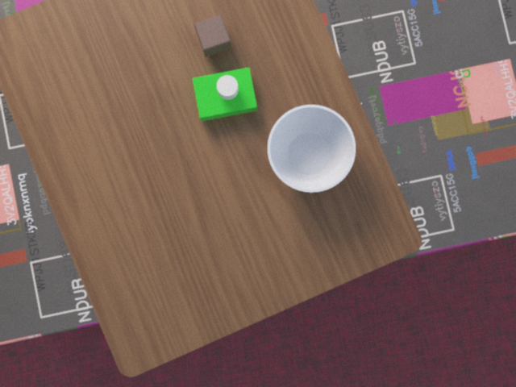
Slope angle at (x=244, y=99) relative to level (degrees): 0
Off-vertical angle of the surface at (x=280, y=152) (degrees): 30
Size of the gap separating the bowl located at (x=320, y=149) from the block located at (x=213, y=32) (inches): 4.7
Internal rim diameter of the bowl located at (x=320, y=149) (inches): 4.0
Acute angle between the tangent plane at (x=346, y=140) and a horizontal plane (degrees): 70
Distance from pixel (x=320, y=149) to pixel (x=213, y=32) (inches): 7.9
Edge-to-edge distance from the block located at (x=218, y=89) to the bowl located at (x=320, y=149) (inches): 1.7
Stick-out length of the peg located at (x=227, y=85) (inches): 0.9
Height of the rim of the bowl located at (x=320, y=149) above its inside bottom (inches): 2.1
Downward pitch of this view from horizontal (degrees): 85
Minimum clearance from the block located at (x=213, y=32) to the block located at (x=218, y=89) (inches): 1.2
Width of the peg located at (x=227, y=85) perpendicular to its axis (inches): 1.0
